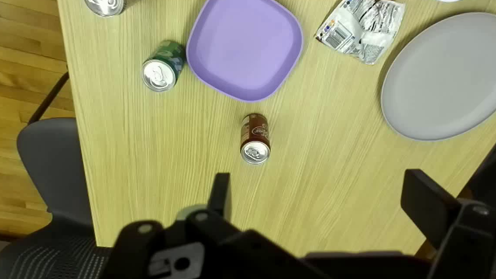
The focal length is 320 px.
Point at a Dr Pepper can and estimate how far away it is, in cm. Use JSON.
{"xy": [255, 134], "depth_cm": 59.3}
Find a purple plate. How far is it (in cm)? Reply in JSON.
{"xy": [245, 44], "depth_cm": 57.5}
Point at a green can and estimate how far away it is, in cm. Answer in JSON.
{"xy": [167, 64], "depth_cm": 49.6}
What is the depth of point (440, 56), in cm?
58.2
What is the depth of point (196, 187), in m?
0.772
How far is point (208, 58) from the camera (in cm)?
58.9
